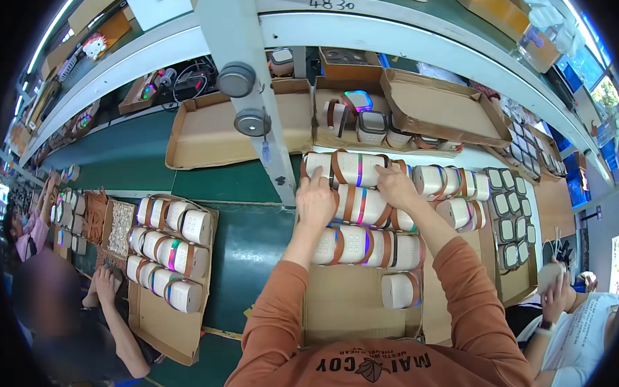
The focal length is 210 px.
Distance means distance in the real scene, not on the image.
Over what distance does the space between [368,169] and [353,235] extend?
0.559ft

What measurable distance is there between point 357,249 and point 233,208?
368 millimetres

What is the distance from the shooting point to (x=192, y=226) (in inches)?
19.36

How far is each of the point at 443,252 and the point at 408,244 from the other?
6.01 inches

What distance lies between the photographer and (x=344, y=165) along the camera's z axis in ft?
1.684

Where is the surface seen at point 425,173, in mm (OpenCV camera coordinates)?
(403, -73, 655)

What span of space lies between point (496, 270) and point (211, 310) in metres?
0.908

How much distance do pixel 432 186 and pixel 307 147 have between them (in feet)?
1.273

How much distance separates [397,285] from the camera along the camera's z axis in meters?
0.414

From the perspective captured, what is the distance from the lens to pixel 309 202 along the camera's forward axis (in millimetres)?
422

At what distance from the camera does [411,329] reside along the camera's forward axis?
1.371 feet

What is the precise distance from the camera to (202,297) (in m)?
0.507

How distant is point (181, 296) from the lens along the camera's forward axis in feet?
1.420

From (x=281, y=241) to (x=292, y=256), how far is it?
0.181 meters

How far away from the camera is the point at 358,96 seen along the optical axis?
2.016 feet

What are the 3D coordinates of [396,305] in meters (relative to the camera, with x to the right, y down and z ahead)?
(0.198, 0.255, 0.403)

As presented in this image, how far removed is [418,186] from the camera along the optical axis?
518mm

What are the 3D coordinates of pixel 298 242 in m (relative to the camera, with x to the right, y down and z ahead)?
(-0.023, 0.096, 0.403)
